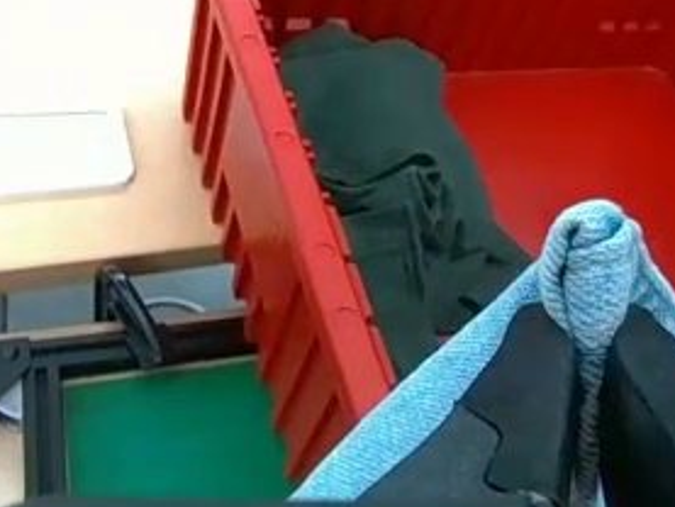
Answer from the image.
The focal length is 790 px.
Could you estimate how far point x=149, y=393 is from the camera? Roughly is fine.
Depth: 52 centimetres.

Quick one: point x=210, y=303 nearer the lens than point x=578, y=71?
Yes

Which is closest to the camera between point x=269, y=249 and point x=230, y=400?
The nearer one is point x=269, y=249.

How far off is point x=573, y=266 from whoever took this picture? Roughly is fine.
Roughly 10 centimetres.

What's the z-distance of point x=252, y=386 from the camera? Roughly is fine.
54 centimetres from the camera.

